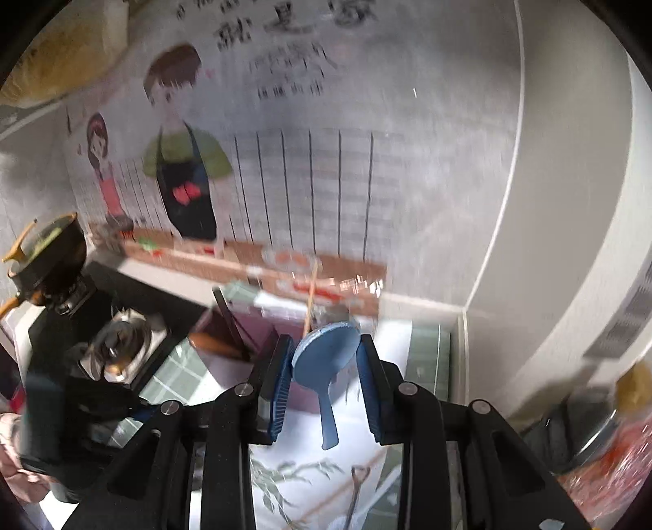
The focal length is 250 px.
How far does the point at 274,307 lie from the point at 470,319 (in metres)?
0.34

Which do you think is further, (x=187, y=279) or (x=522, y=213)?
(x=187, y=279)

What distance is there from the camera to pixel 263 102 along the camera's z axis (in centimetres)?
27.4

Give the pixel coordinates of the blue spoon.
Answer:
[324,359]

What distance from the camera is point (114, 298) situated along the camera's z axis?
414mm

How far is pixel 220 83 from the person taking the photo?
0.27m

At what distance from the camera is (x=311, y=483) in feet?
0.77

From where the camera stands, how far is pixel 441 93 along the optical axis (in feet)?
0.68

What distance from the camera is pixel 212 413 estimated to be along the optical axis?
6.4cm

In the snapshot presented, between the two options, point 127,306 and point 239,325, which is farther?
point 127,306

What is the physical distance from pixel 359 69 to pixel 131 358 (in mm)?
578

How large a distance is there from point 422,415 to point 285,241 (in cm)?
37.8

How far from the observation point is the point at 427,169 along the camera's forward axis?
0.27 m

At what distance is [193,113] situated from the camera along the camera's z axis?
305 mm

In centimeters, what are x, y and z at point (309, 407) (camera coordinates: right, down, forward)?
(-2.0, 16.9, 29.5)

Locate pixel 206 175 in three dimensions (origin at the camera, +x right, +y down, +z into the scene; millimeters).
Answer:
(-207, -176, 378)

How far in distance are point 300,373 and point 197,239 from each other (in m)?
0.48

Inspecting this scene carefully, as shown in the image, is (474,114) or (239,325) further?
(239,325)
